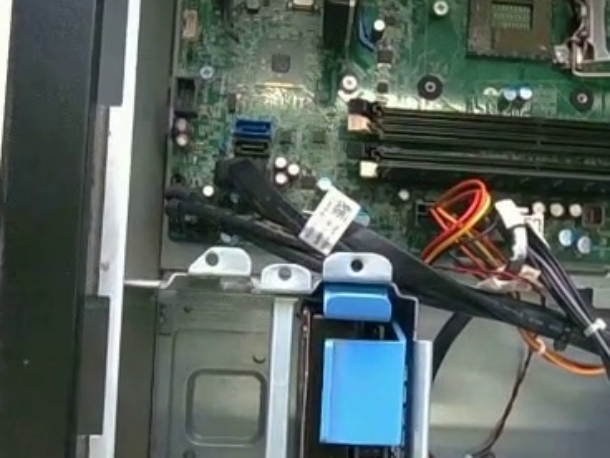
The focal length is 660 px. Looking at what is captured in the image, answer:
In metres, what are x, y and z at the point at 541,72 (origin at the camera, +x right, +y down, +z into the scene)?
(0.115, -0.076, 0.317)

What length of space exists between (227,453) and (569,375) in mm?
173

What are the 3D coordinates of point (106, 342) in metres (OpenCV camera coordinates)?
(-0.046, 0.026, 0.153)

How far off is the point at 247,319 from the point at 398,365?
0.159 m

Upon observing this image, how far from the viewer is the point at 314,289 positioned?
0.166 metres

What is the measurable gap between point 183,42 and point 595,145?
199 millimetres

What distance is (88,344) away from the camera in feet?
0.497

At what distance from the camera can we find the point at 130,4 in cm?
16.2

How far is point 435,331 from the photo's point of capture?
1.057 feet

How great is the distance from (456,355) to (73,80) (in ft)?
0.757

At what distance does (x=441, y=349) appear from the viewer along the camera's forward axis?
0.279 m

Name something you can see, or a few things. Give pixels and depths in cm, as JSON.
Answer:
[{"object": "disk", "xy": [365, 392], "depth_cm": 16.3}]

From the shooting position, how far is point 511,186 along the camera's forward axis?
0.298m

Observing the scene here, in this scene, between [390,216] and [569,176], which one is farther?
[390,216]

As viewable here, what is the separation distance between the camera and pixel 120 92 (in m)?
0.159

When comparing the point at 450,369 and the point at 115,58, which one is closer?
the point at 115,58

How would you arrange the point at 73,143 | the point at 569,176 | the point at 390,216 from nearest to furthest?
1. the point at 73,143
2. the point at 569,176
3. the point at 390,216

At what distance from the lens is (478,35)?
317mm
